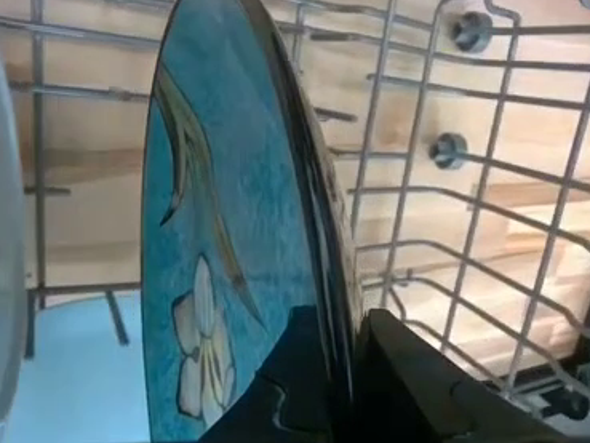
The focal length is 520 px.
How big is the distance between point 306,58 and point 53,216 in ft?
0.56

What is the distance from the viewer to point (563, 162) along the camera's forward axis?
1.459 ft

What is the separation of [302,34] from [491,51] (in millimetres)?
150

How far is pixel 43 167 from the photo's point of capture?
0.896 ft

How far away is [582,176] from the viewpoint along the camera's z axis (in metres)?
0.46

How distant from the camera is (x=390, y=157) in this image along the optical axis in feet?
1.20

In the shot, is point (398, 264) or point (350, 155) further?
point (398, 264)

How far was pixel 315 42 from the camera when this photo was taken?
31.5 centimetres

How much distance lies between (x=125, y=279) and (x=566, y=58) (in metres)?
0.36

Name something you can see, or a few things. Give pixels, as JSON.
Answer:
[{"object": "light flower motif", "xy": [207, 339]}]

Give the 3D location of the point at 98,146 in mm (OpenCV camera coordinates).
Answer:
(-104, -40, 282)

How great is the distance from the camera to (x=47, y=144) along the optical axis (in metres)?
0.27

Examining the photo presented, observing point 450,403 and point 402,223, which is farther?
point 402,223

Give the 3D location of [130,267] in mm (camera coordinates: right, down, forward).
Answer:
(-97, 28, 311)

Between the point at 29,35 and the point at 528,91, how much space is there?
33.8 centimetres

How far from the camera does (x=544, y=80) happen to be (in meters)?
0.40

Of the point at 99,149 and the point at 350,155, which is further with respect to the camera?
the point at 350,155

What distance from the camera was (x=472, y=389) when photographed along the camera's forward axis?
0.227 ft
